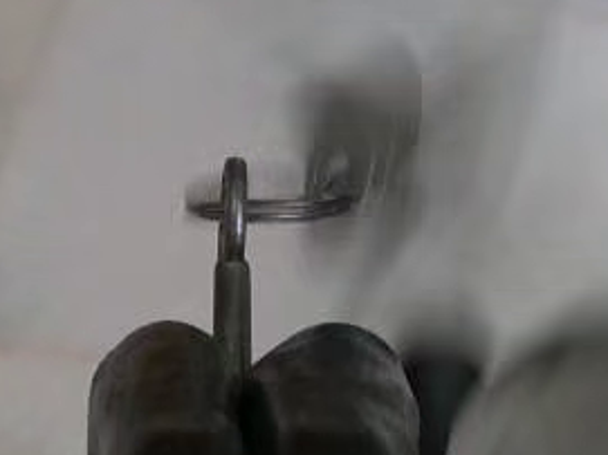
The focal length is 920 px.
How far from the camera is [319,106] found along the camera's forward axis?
64.0 centimetres

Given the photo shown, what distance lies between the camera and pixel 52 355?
2.099 ft

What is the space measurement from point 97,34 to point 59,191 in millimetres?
112

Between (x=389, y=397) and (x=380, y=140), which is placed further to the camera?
(x=380, y=140)

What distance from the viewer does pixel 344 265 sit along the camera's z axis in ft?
2.094

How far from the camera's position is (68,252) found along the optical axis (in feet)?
2.099

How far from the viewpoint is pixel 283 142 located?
2.098 ft

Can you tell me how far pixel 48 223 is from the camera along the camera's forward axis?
0.640 metres

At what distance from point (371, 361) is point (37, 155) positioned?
0.587 metres

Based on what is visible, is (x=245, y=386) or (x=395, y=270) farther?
(x=395, y=270)

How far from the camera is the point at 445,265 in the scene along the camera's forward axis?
0.638 meters

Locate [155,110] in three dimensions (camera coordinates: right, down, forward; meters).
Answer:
(-0.103, -0.080, 0.641)

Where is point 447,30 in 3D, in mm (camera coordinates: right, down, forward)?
(92, -128, 641)

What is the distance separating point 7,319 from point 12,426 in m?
0.080

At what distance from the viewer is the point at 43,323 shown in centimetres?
64.0

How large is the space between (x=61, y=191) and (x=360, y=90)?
0.711 feet

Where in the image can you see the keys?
(315, 182)
